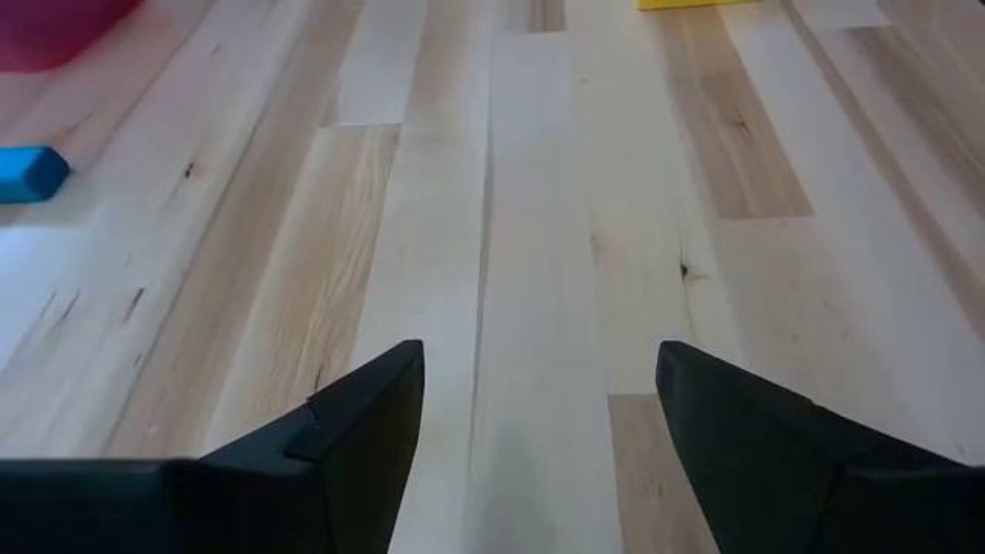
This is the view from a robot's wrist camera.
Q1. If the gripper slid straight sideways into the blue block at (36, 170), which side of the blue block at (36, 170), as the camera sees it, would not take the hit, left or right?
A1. left

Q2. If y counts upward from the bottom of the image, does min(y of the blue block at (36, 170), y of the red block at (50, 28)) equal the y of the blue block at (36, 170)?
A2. yes

